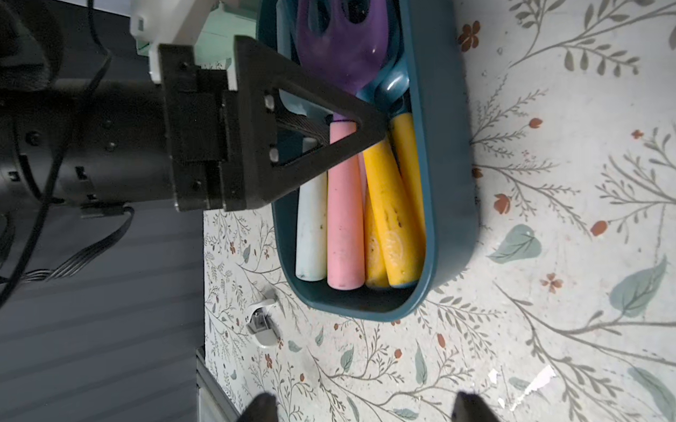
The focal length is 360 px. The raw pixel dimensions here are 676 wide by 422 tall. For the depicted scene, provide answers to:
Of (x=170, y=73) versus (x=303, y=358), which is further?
(x=303, y=358)

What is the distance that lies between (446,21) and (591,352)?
7.67 inches

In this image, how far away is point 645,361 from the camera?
161 mm

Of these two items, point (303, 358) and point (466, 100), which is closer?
point (466, 100)

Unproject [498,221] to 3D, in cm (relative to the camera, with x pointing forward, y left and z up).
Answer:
(21.7, -10.0, -0.6)

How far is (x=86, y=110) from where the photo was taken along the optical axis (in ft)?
0.566

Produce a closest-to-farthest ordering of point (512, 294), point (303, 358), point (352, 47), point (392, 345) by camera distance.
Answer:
point (512, 294), point (352, 47), point (392, 345), point (303, 358)

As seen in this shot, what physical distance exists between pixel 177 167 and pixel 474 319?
19.5cm

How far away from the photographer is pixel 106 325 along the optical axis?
63.1 cm

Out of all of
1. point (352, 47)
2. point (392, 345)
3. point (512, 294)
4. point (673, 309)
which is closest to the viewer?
point (673, 309)

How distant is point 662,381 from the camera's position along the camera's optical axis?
0.157 metres

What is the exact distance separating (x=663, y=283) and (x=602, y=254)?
2.7 cm

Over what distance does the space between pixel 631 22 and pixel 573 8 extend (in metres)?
0.029

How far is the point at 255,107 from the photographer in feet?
0.558

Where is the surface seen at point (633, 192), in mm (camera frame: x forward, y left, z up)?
(161, -142, 8)

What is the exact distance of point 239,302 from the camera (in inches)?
21.79

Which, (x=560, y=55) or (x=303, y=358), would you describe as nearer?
(x=560, y=55)

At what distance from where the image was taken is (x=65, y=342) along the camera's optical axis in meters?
0.600

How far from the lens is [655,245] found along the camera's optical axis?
0.155 meters

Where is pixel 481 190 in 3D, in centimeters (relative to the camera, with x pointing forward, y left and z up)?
(22.4, -9.3, 1.3)

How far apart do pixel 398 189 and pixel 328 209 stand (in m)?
0.057

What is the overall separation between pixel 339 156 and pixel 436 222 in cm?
6.1

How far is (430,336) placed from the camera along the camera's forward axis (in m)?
0.267
